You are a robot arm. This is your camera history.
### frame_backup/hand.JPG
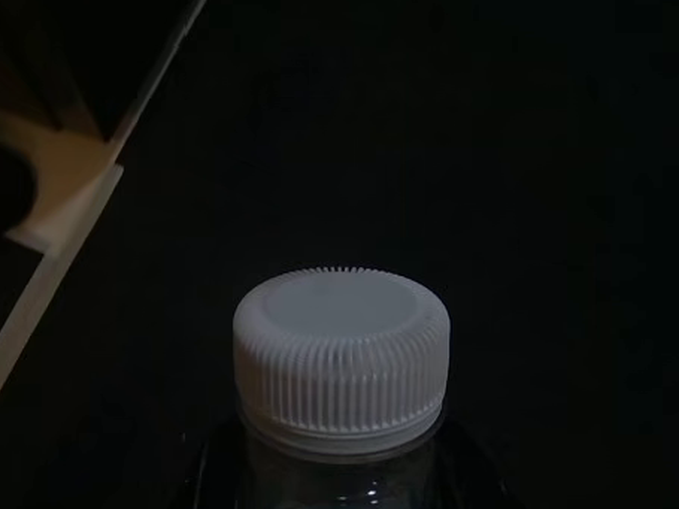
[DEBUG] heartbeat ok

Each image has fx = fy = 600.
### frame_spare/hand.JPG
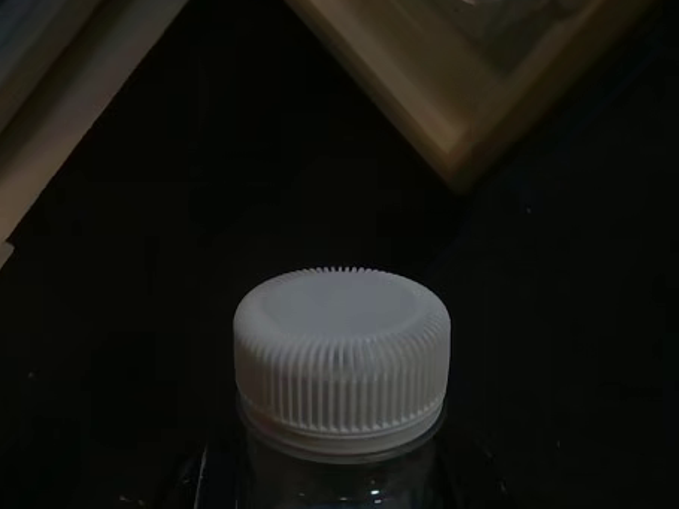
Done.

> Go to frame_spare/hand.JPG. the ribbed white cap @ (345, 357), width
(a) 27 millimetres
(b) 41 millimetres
a
